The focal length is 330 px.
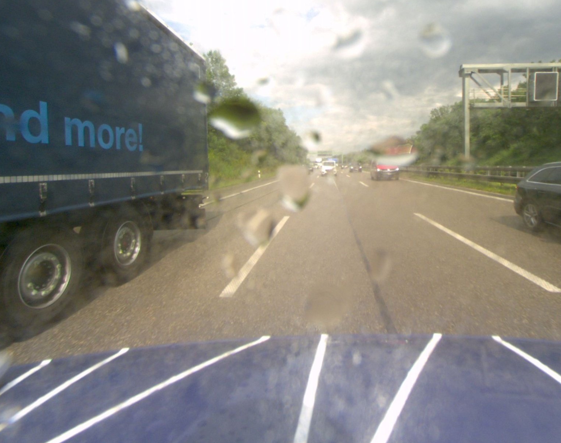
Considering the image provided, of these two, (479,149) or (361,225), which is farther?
(479,149)

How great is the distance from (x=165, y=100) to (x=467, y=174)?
1816 cm

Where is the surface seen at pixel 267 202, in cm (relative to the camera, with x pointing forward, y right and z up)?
(1506, -53, 87)

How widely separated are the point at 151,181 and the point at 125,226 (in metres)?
0.77

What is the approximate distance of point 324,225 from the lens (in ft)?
29.3

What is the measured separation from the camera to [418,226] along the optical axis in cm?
809

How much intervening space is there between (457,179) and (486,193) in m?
6.37

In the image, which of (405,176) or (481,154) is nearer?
(405,176)

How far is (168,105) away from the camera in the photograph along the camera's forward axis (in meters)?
5.68

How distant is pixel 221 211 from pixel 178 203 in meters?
5.02

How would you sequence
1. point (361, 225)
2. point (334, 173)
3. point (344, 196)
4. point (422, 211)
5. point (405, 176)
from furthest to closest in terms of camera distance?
point (334, 173), point (405, 176), point (344, 196), point (422, 211), point (361, 225)

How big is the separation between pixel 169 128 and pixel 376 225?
5356mm

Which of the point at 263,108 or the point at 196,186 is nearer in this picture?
the point at 196,186

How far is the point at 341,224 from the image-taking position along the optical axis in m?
8.88

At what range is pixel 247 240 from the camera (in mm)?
7661

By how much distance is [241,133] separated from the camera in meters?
60.2

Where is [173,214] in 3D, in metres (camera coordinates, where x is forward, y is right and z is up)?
(6.62, -1.95, 0.17)

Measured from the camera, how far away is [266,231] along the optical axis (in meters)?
8.67

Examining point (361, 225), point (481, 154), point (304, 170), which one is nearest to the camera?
point (361, 225)

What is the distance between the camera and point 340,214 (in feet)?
34.5

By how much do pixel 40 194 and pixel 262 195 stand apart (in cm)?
1540

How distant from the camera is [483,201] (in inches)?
466

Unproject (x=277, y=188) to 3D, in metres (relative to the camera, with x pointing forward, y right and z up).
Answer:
(23.53, -0.16, 2.38)
